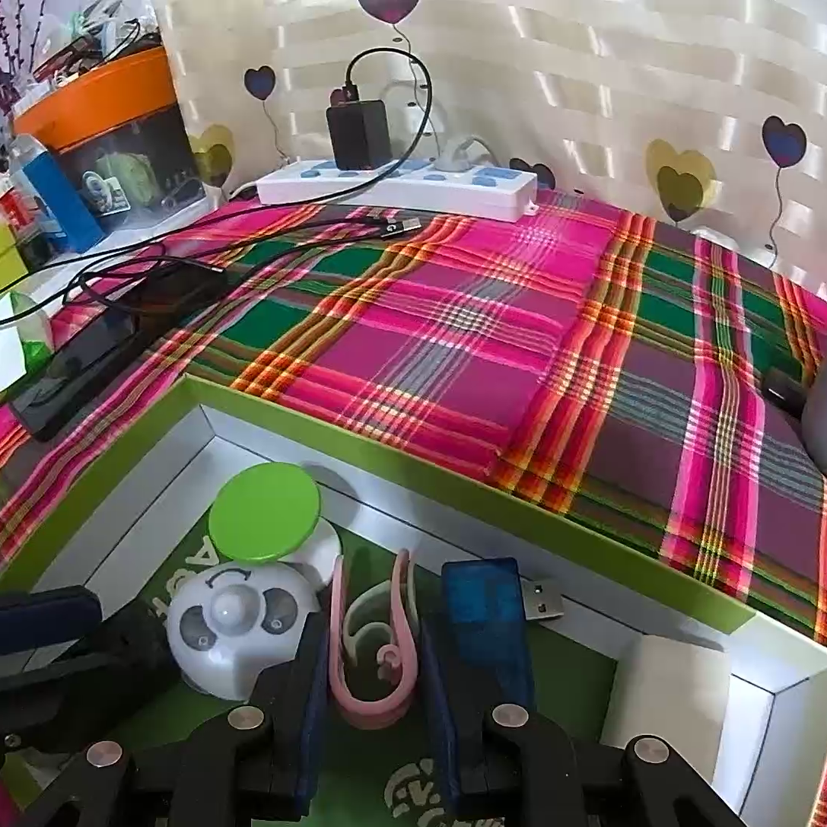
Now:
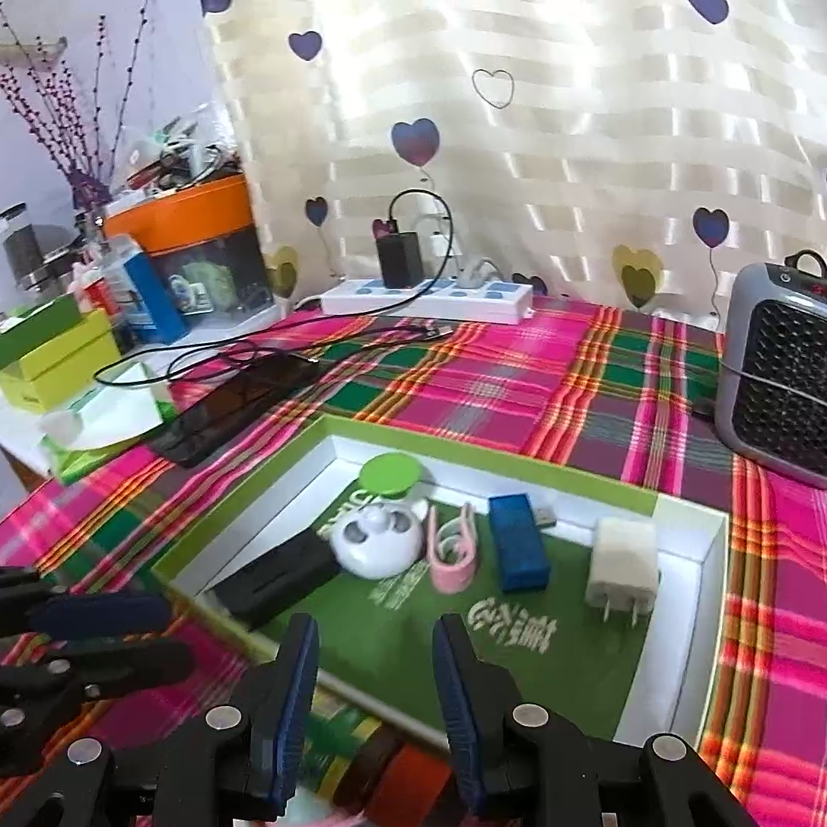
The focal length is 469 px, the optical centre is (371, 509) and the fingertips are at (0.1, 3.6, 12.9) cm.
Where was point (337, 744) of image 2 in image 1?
out of view
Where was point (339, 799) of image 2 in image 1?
out of view
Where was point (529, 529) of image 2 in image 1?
[512, 630]
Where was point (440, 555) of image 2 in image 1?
[352, 661]
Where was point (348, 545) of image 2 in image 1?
[186, 648]
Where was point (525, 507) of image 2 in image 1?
[509, 584]
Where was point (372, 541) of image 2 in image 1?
[224, 647]
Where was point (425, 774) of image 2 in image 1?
out of view
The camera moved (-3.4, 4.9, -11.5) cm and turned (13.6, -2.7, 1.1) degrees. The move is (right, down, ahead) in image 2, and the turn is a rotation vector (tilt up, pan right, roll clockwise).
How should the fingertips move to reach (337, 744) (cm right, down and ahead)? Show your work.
In image 1: out of view, so can't triangulate
Depth by eye: about 12.1 cm
Right of the camera: about -1.0 cm
Down from the camera: about 6.7 cm
Offset = (right, down, depth) - fingertips = (-1.0, 6.7, 12.1) - (0.1, 3.6, 12.9) = (-1.1, 3.1, -0.8) cm
Between the fingers? no
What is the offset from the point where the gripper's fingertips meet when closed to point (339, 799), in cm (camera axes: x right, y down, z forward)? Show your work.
In image 1: out of view, so can't triangulate
Depth by eye: about 11.6 cm
Right of the camera: about -0.9 cm
Down from the camera: about 8.3 cm
Offset = (right, down, depth) - fingertips = (-0.9, 8.3, 11.6) - (0.1, 3.6, 12.9) = (-1.0, 4.7, -1.3) cm
Between the fingers? no
